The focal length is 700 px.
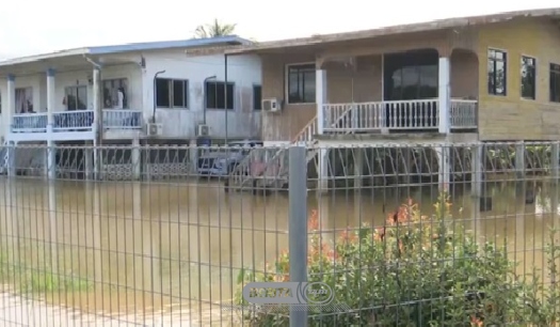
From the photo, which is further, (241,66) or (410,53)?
(241,66)

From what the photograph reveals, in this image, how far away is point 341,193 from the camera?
11.5 ft

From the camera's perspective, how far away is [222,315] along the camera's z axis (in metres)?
4.65

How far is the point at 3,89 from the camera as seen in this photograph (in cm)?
3749

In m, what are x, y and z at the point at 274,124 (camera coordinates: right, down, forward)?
(-0.21, -1.50, 27.11)

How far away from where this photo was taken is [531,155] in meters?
3.90

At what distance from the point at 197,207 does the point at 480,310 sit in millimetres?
1621

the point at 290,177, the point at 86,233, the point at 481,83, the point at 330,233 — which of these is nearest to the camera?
the point at 290,177

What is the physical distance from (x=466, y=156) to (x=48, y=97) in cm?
2974

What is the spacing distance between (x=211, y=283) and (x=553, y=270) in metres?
2.23

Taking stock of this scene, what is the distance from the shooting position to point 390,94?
24048mm

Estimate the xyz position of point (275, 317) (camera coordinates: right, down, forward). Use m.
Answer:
(-0.02, 0.81, 3.69)

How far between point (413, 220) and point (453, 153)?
479 mm

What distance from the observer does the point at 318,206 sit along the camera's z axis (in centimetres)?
356

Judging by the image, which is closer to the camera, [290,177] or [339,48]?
[290,177]

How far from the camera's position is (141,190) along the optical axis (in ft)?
13.5

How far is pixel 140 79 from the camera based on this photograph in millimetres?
29454

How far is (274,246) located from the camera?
4.12 metres

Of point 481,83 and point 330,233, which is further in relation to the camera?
point 481,83

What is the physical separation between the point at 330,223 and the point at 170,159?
965 mm

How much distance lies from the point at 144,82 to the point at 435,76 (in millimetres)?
12286

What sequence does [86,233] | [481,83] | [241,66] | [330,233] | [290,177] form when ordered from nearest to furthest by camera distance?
[290,177] → [330,233] → [86,233] → [481,83] → [241,66]

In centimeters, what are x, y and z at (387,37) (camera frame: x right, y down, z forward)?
(331, -386, 2168)
